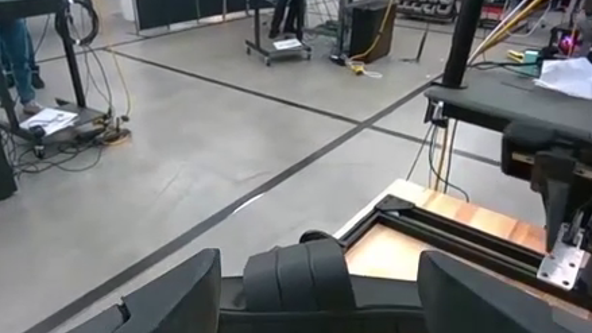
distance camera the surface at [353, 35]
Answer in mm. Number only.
4464
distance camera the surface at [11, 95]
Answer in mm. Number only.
3145
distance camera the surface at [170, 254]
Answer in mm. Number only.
2002
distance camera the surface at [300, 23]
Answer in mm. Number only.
4750
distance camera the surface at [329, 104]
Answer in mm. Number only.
3622
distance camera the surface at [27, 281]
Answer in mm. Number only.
1835
